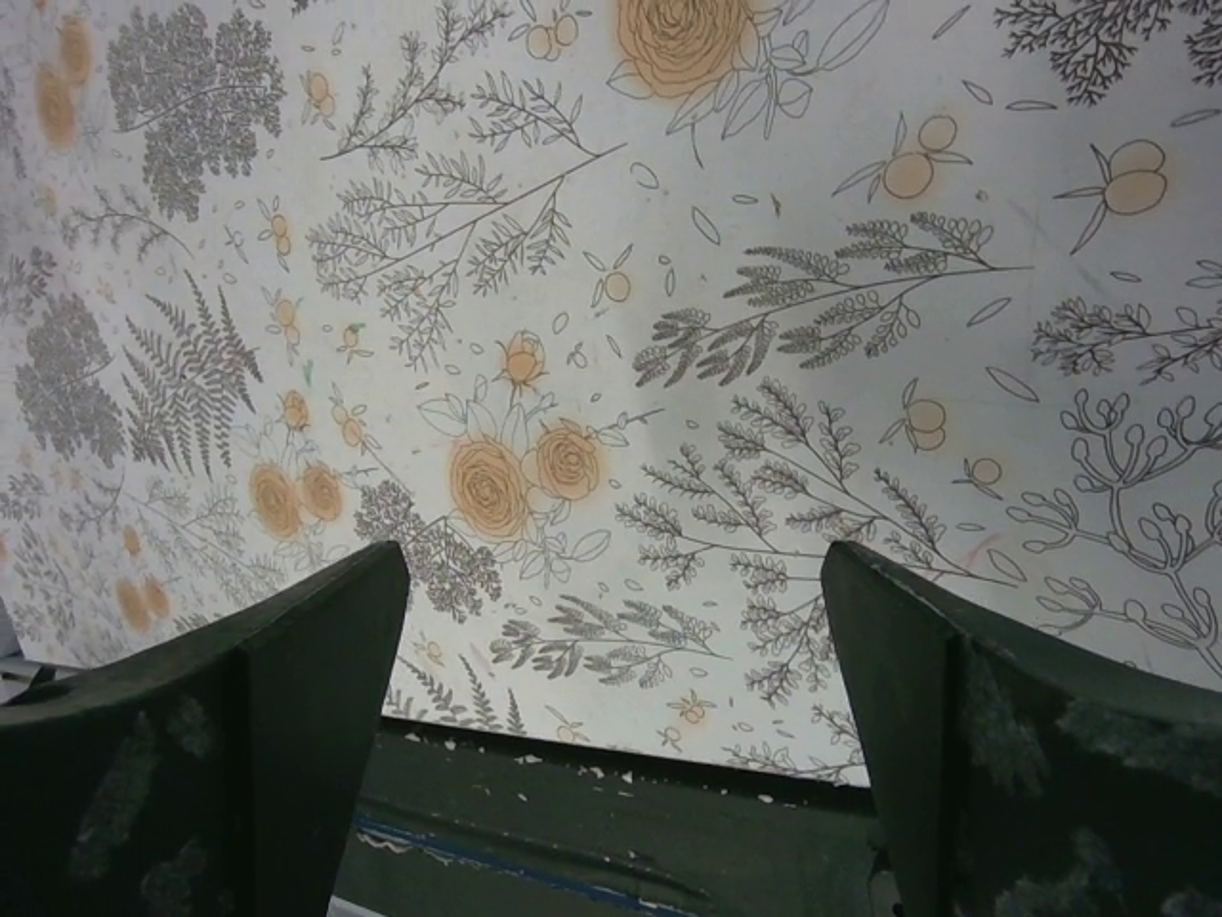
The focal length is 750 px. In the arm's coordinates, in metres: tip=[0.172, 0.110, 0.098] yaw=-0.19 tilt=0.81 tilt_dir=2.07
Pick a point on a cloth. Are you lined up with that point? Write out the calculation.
Cloth: pixel (631, 287)
Spot straight below the gripper: (780, 462)
Gap right in the image ≈ -0.050 m
Gap up in the image ≈ 0.049 m
Image right, in the arm's axes = (cos(yaw), sin(yaw)) = (cos(-0.19), sin(-0.19)) = (0.982, -0.189)
Image up, in the arm's axes = (-sin(yaw), cos(yaw)) = (0.189, 0.982)
Move = gap right × image right + gap up × image up = -0.050 × (0.982, -0.189) + 0.049 × (0.189, 0.982) = (-0.040, 0.058) m
New position = tip + move = (0.172, 0.110) + (-0.040, 0.058) = (0.132, 0.168) m
Distance to move = √((-0.040)² + 0.058²) = 0.070 m
Lined up (within 0.02 m)? 0.070 ≥ 0.02, so no
